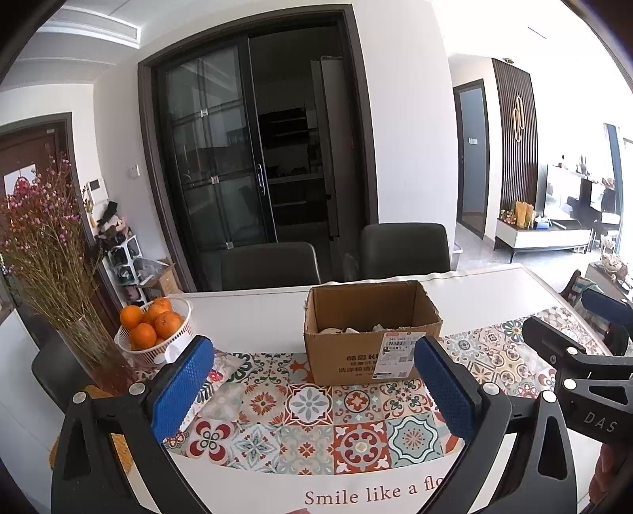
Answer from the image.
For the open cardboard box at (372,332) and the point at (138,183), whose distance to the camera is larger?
As for the open cardboard box at (372,332) and the point at (138,183), the farther away is the point at (138,183).
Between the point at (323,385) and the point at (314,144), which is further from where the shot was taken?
Seen from the camera, of the point at (314,144) and the point at (323,385) the further one is the point at (314,144).
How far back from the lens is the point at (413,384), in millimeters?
The point at (413,384) is at a depth of 428 millimeters.
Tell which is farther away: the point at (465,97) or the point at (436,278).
Of the point at (465,97) and the point at (436,278), the one farther from the camera is the point at (465,97).
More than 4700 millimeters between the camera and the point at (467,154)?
no
